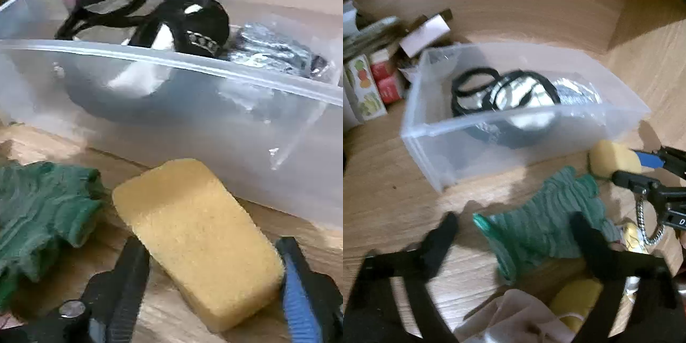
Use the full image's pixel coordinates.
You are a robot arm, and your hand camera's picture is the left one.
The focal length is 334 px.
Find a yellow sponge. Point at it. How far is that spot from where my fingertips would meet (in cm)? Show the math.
Where the fingertips would meet: pixel (212, 255), depth: about 12.9 cm
Yellow sponge: pixel (197, 240), depth: about 10.5 cm
Ahead = object depth - fingertip depth = 10.5 - 12.9 = -2.4 cm
Right of the fingertips: about -0.5 cm
Down from the fingertips: about -1.2 cm
Distance = sqrt(ahead^2 + right^2 + down^2) = sqrt((-2.4)^2 + (-0.5)^2 + (-1.2)^2) = 2.7 cm
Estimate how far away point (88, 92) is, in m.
0.139
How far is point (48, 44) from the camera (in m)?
0.121
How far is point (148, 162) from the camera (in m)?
0.167
